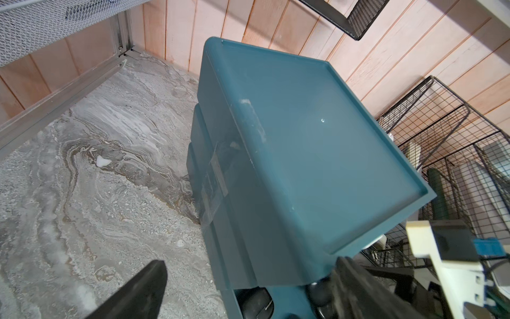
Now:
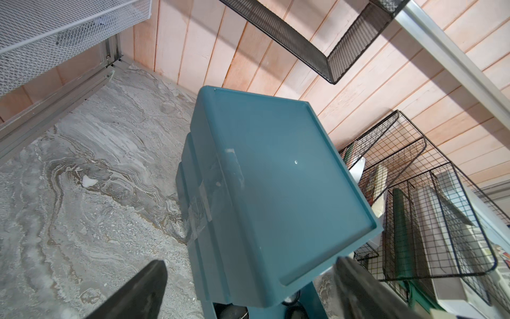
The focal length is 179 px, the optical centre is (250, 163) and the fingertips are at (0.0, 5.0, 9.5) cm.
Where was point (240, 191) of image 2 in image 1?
[261, 145]
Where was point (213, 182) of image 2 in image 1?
[227, 144]
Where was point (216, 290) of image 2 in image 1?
[237, 274]
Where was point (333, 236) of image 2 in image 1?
[378, 203]
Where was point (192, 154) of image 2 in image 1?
[201, 122]
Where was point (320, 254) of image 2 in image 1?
[367, 221]
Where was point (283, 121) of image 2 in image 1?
[303, 77]
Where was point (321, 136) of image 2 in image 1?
[347, 96]
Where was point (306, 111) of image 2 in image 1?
[328, 71]
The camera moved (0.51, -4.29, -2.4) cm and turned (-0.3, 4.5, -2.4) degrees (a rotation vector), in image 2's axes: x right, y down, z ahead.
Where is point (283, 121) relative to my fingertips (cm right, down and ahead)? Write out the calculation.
Same point in image 1: (303, 77)
Lens distortion: small
Corrected for the turn = (303, 77) rotated by (0.3, -4.5, 2.4) degrees = (292, 80)
Parallax in y = 80 − 121 = -41 px
Pixels from centre = 80 − 163 = -83 px
Depth = (focal length × move down − pixels from centre × move ahead) / parallax = (179 × (-4.29) − (-83) × (-2.4)) / (-41) = (-767.91 − 199.2) / (-41) = -967.11 / (-41) = 23.6 cm
Right of the camera ≈ 4.4 cm
Down from the camera ≈ -5.1 cm
From the fingertips = (right, down, depth) − fingertips = (4.4, -5.1, 23.6) − (0.0, 5.0, 9.5) = (4.4, -10.1, 14.1) cm
Between the fingers? no
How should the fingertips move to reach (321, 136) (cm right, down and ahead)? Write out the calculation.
Same point in image 1: (347, 96)
Lens distortion: small
Corrected for the turn = (347, 96) rotated by (0.3, -4.5, 2.4) degrees = (332, 101)
Parallax in y = 101 − 136 = -35 px
Pixels from centre = 101 − 163 = -62 px
Depth = (focal length × move down − pixels from centre × move ahead) / parallax = (179 × (-4.29) − (-62) × (-2.4)) / (-35) = (-767.91 − 148.8) / (-35) = -916.71 / (-35) = 26.2 cm
Right of the camera ≈ 10.5 cm
Down from the camera ≈ -3.7 cm
From the fingertips = (right, down, depth) − fingertips = (10.5, -3.7, 26.2) − (0.0, 5.0, 9.5) = (10.5, -8.7, 16.7) cm
Between the fingers? no
